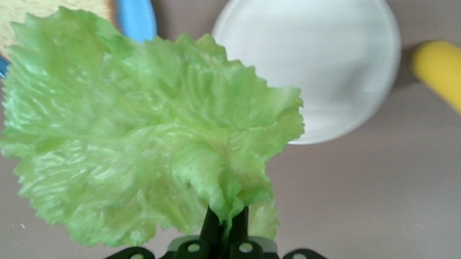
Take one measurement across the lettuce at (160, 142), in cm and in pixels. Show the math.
True size ≈ 13.3 cm
Edges: (5, 112), (266, 163)
Size in pixels = √((266 - 5)² + (163 - 112)²) = 266 px
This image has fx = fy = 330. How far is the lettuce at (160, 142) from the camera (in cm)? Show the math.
Distance = focal length · true size / size in pixels = 330 · 13.3 / 266 = 16.5 cm
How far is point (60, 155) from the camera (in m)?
0.167
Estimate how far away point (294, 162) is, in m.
0.437
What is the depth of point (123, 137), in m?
0.153
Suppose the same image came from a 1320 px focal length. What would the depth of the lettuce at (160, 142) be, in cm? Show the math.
Distance = focal length · true size / size in pixels = 1320 · 13.3 / 266 = 66.0 cm
